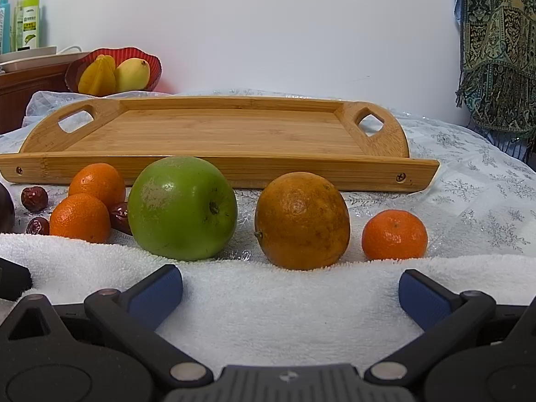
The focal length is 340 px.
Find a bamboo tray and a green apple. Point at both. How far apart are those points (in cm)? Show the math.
Bamboo tray: pixel (256, 140), depth ≈ 33.4 cm
Green apple: pixel (182, 207), depth ≈ 15.6 cm
Difference across the image ≈ 5.9 cm
Depth difference = 33.4 - 15.6 = 17.8 cm
Total distance = √(difference across the image² + depth difference²) = √(5.9² + 17.8²) = 18.8 cm
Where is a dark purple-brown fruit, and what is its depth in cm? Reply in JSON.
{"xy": [34, 198], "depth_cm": 19.9}
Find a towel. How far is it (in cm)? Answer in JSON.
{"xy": [241, 311], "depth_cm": 13.4}
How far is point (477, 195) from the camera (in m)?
0.268
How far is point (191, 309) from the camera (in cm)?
13.2
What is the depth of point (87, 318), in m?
0.076
